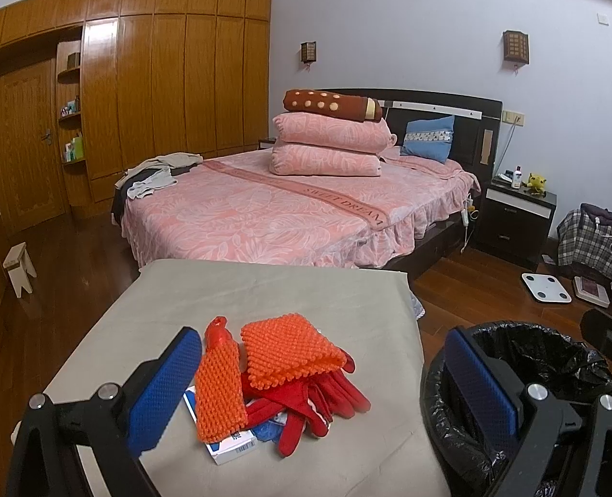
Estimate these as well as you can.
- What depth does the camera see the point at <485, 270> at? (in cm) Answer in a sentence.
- The camera is separated from the point at <485, 270> by 153cm.
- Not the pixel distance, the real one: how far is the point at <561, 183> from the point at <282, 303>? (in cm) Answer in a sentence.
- From the point at <561, 183> to the point at <282, 303> it is 208cm.
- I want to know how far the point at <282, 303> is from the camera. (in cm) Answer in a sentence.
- The point at <282, 303> has a depth from the camera of 53cm.
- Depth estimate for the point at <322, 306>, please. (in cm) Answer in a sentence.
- Relative to the camera, the point at <322, 306> sits at a depth of 52cm.
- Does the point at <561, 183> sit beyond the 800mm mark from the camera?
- Yes.
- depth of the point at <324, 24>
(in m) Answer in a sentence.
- The point at <324, 24> is at a depth of 2.49m.
